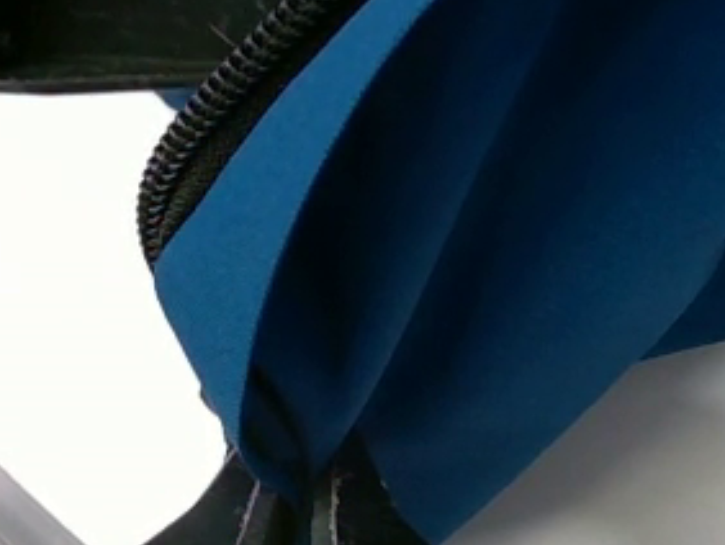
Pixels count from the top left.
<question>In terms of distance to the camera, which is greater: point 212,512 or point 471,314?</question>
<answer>point 471,314</answer>
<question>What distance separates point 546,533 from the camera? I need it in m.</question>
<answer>0.203</answer>
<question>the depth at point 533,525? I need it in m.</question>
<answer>0.206</answer>
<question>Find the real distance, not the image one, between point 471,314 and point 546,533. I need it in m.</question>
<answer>0.073</answer>
